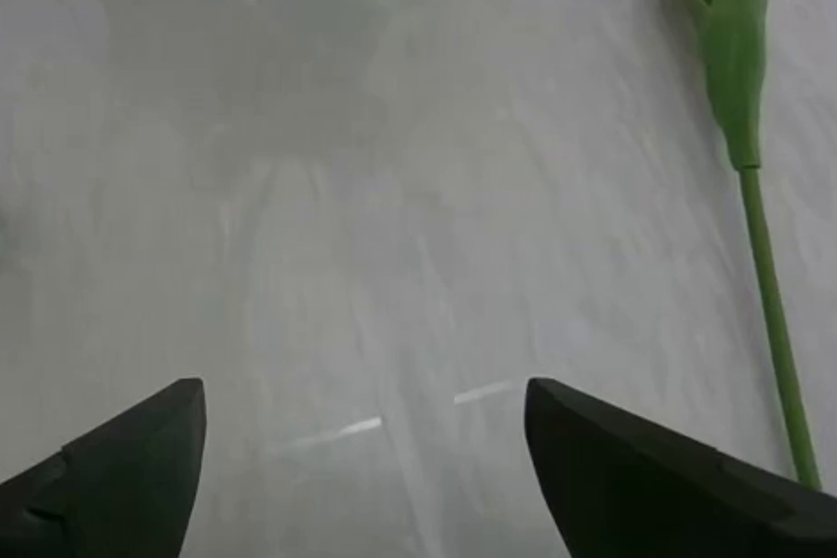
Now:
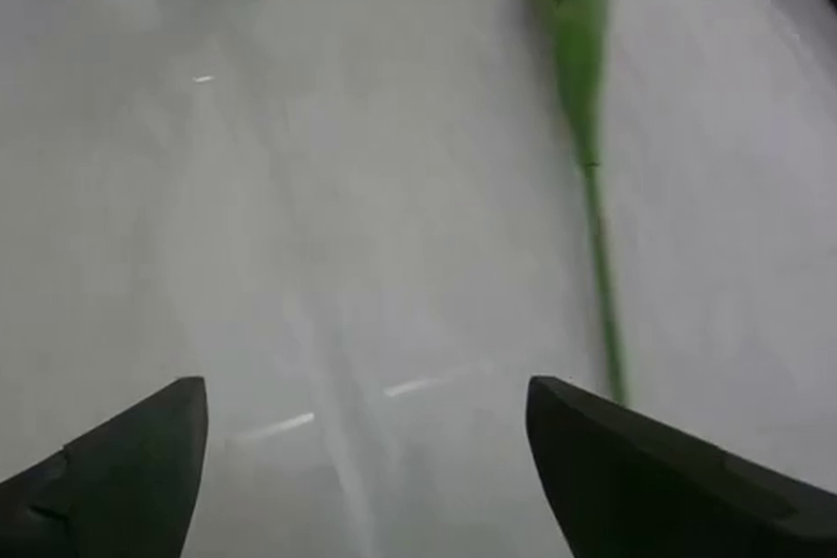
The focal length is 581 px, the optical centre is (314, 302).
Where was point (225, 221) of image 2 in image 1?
[369, 230]
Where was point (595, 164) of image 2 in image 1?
[755, 166]
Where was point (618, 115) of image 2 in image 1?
[777, 115]
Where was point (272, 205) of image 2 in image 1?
[415, 214]
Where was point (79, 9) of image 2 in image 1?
[219, 27]
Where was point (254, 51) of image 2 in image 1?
[389, 61]
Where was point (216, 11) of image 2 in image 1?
[349, 23]
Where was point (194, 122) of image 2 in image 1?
[334, 133]
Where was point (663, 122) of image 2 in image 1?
[829, 121]
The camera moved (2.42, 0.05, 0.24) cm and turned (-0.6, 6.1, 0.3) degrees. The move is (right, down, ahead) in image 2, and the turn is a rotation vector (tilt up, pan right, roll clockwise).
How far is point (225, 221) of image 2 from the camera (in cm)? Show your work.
Same point in image 1: (369, 230)
Lens distortion: small
With the camera's turn undone = (369, 230) rotated by (0.6, -6.1, -0.3) degrees = (307, 224)
Parallax in x = 307 − 225 = 82 px
Pixels from centre = 307 − 314 = -7 px
Depth = (focal length × move right − pixels from centre × move ahead) ÷ parallax = (581 × 2.42 − (-7) × 0.24) ÷ 82 = (1406.02 − (-1.68)) ÷ 82 = 1407.7 ÷ 82 = 17.2 cm
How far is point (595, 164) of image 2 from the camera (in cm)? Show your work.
Same point in image 1: (755, 166)
Lens distortion: small
With the camera's turn undone = (755, 166) rotated by (0.6, -6.1, -0.3) degrees = (665, 167)
Parallax in x = 665 − 595 = 70 px
Pixels from centre = 665 − 314 = 351 px
Depth = (focal length × move right − pixels from centre × move ahead) ÷ parallax = (581 × 2.42 − 351 × 0.24) ÷ 70 = (1406.02 − 84.24) ÷ 70 = 1321.78 ÷ 70 = 18.9 cm
